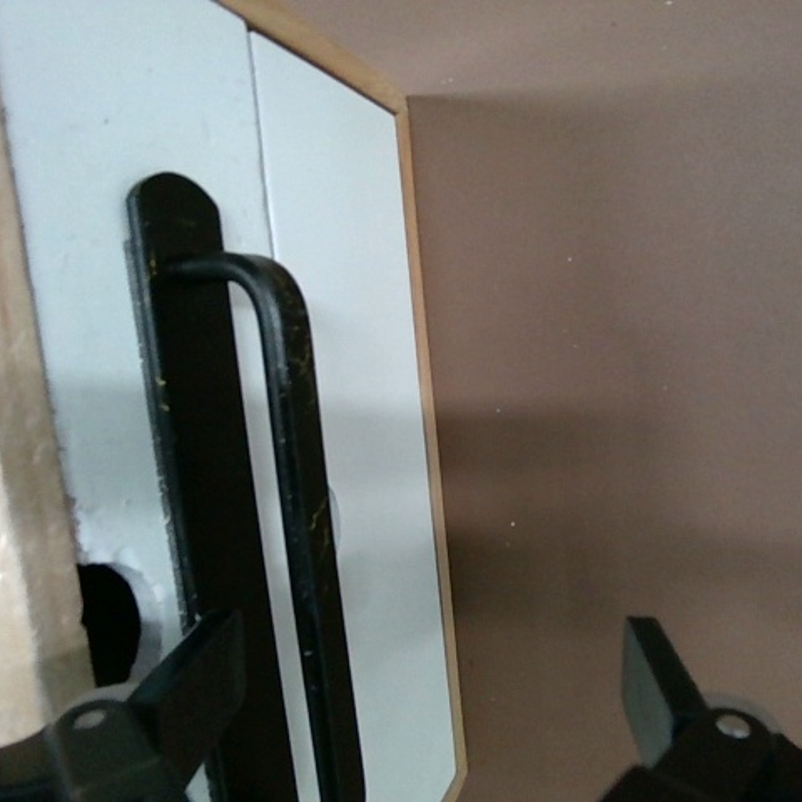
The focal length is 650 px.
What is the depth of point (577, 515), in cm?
30.2
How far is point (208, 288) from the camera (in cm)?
16.9
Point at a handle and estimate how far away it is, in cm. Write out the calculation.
Position in the image: (186, 271)
Endpoints: (170, 499), (326, 479)
Apparent size = √((326 − 170)² + (499 − 479)²) = 157 px
True size ≈ 3.8 cm
Distance = focal length × true size ÷ apparent size = 650 × 3.8 ÷ 157 = 15.7 cm
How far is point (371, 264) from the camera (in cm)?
26.5
